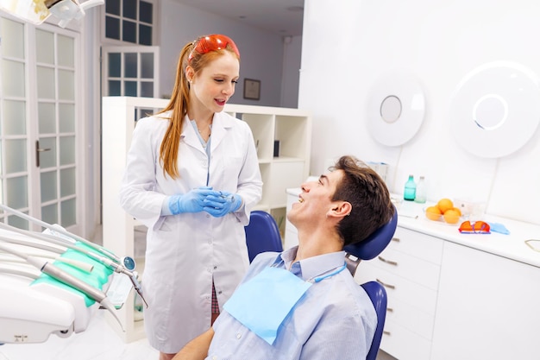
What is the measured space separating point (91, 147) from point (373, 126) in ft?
9.57

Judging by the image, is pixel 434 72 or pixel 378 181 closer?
pixel 378 181

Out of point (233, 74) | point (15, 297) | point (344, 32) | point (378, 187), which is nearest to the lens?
point (15, 297)

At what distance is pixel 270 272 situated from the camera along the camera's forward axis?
3.86 feet

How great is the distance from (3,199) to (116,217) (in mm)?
1370

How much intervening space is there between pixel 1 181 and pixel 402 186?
285 cm

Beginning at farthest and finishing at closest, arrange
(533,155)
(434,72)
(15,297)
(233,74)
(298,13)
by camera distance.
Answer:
(298,13), (434,72), (533,155), (233,74), (15,297)

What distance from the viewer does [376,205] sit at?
1.11 m

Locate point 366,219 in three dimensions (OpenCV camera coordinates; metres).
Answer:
(0.27, 0.11, 1.12)

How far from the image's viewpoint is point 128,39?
14.9 feet

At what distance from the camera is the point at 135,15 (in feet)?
15.0

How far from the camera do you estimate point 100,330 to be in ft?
7.73

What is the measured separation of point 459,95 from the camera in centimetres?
225

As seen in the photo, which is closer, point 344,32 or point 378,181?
point 378,181

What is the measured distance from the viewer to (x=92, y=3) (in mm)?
969

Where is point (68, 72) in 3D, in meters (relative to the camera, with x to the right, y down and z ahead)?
(-1.77, -0.95, 3.55)

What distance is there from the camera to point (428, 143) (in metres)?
2.50

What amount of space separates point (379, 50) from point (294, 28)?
3.33 metres

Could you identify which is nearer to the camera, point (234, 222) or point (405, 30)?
point (234, 222)

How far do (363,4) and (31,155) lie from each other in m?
2.76

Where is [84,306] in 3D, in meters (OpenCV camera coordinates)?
(-0.28, 0.19, 0.61)

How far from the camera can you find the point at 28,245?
2.22 ft

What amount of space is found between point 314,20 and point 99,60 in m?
2.38
